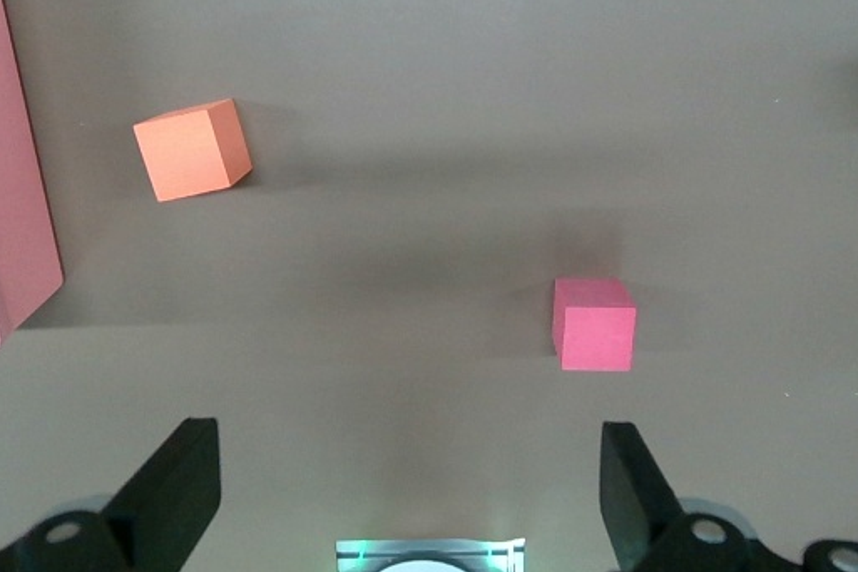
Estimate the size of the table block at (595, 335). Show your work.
True span ≈ 7.8 cm
Edge pixels: (595, 280), (595, 370)
Span in the image = 370 - 280 = 90 px
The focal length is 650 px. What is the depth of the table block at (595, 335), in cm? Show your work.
Distance from the camera = focal length * true span / span in the image = 650 * 7.8 / 90 = 56.3 cm
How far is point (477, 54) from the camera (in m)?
0.54
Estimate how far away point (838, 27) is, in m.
0.53
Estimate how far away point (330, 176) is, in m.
0.56
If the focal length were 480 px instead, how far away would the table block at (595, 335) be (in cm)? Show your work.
Distance from the camera = focal length * true span / span in the image = 480 * 7.8 / 90 = 41.6 cm
